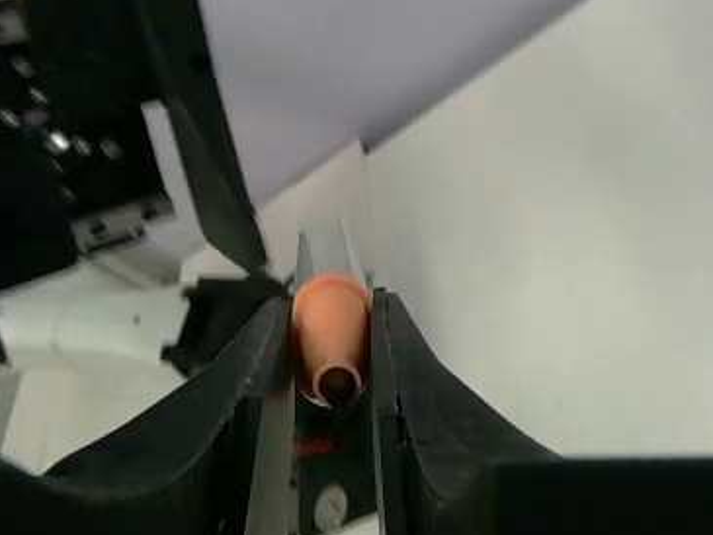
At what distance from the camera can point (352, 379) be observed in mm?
124

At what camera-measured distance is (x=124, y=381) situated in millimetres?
843

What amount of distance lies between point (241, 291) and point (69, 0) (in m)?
0.276

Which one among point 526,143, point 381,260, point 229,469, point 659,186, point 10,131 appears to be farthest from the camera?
point 381,260

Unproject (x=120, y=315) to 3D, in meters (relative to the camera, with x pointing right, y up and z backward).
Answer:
(-0.161, -0.032, -0.529)

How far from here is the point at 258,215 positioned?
32.63 inches

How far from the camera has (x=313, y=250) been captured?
0.165 m

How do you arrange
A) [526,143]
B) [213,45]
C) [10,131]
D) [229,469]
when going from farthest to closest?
[213,45]
[526,143]
[10,131]
[229,469]

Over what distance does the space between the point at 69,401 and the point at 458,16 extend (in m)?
0.615

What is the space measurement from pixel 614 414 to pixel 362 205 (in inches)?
13.11

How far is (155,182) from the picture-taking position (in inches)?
11.71

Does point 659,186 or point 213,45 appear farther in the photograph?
point 213,45

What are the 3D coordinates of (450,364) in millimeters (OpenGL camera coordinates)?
(65, -66, -541)

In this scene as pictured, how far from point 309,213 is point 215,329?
28.0 cm

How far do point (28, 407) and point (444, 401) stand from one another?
99.6cm

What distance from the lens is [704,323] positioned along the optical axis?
429mm

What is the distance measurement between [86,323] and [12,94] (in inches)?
11.56

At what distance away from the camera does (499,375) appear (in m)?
0.509

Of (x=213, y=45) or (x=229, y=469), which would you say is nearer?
(x=229, y=469)

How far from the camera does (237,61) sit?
71.3 cm

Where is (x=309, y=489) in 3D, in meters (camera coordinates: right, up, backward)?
(-0.034, -0.158, -0.567)

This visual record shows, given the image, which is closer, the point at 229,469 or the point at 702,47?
the point at 229,469

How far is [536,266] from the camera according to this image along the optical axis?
53.1 centimetres
